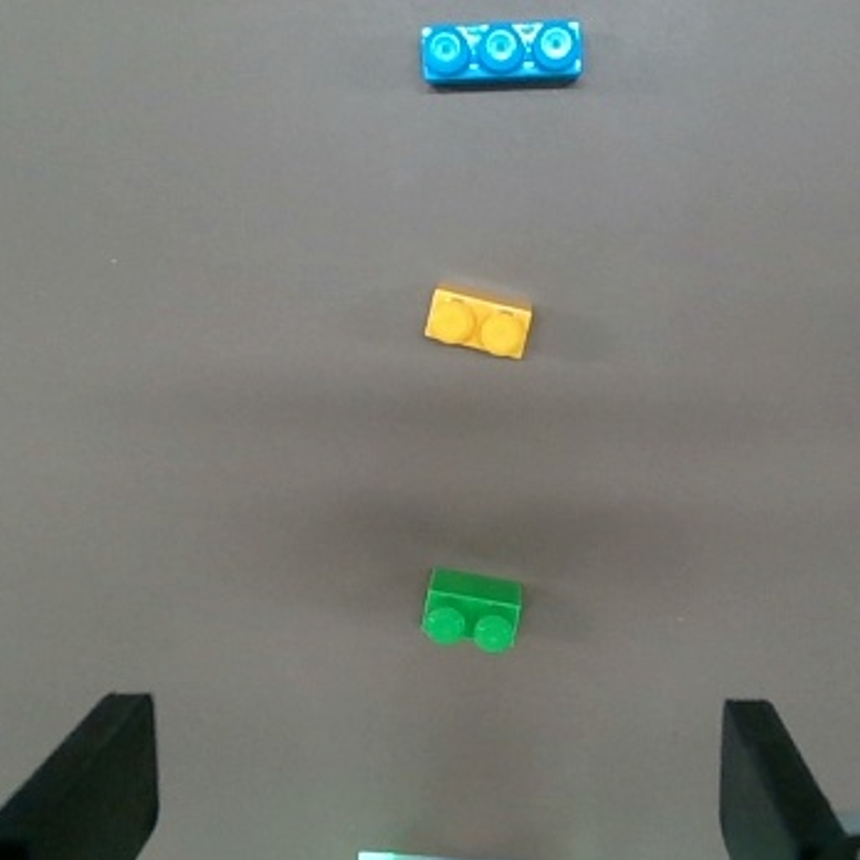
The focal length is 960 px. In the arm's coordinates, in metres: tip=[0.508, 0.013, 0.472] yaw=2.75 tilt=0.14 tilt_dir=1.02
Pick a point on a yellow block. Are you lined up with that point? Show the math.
Yellow block: pixel (465, 320)
Spot straight below the gripper: (504, 286)
Offset right in the picture ≈ -0.023 m
Offset up in the picture ≈ -0.014 m
Picture right, in the arm's axes = (cos(yaw), sin(yaw)) = (cos(2.75), sin(2.75)) = (-0.924, 0.382)
Picture up, in the arm's axes = (-sin(yaw), cos(yaw)) = (-0.382, -0.924)
Move = offset right × picture right + offset up × picture up = -0.023 × (-0.924, 0.382) + (-0.014) × (-0.382, -0.924) = (0.027, 0.004) m
Goal = tip + move = (0.508, 0.013) + (0.027, 0.004) = (0.535, 0.017) m
Distance to move = √(0.027² + 0.004²) = 0.027 m
Lined up (within 0.02 m)? 0.027 ≥ 0.02, so no
